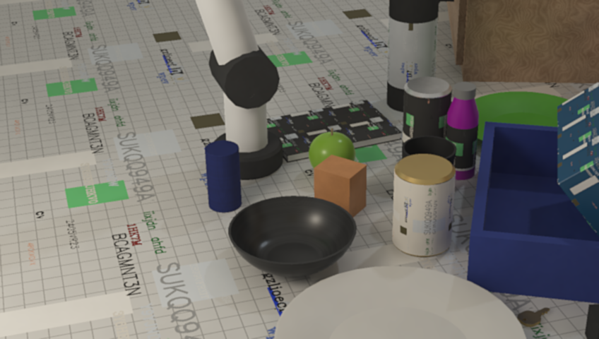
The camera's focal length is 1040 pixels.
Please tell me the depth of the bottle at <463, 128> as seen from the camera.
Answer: 1.4 m or so.
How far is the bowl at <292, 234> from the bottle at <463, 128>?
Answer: Approximately 0.3 m.
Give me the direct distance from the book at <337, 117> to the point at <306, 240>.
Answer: It comes to 0.3 m.
